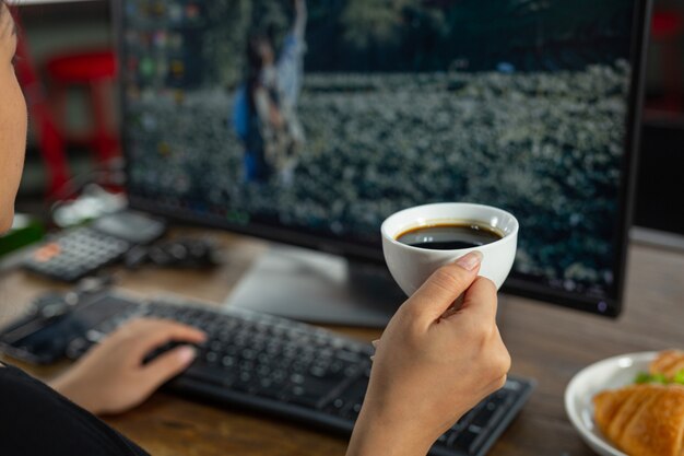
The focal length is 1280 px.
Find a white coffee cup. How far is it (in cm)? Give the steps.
Location: (433, 259)
Opposite edges: (382, 248), (517, 236)
Apparent span = √((517 − 382)² + (248 − 236)²) = 136 px
Physical span ≈ 10.1 cm
Depth = focal length × physical span / apparent span = 1280 × 10.1 / 136 = 95.1 cm
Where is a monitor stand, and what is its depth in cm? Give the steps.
Location: (318, 289)
Opposite edges: (242, 280), (405, 297)
Apparent span = √((405 − 242)² + (297 − 280)²) = 164 px
Physical span ≈ 18.1 cm
Depth = focal length × physical span / apparent span = 1280 × 18.1 / 164 = 141.3 cm
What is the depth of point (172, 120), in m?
1.45
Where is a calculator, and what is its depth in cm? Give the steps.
Location: (93, 245)
Opposite edges: (25, 268), (163, 221)
Apparent span = √((163 − 25)² + (268 − 221)²) = 146 px
Physical span ≈ 17.7 cm
Depth = focal length × physical span / apparent span = 1280 × 17.7 / 146 = 155.2 cm
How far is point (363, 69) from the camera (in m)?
1.28
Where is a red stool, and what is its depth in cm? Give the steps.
Location: (97, 92)
Opposite edges: (74, 54), (107, 162)
Apparent span = √((107 − 74)² + (162 − 54)²) = 113 px
Physical span ≈ 32.1 cm
Depth = focal length × physical span / apparent span = 1280 × 32.1 / 113 = 363.6 cm
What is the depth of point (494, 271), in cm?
95.3
